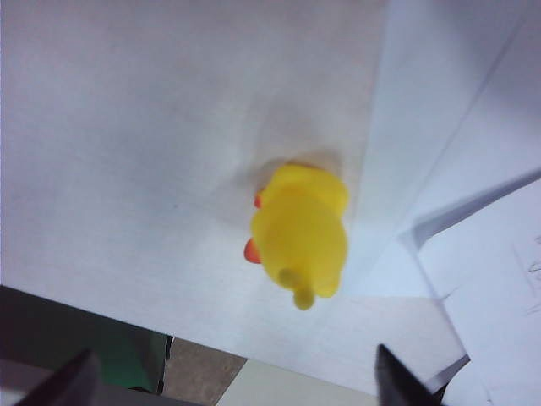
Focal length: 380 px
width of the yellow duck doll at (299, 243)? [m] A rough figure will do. Roughly 0.04m.
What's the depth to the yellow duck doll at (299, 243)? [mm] 132mm from the camera.
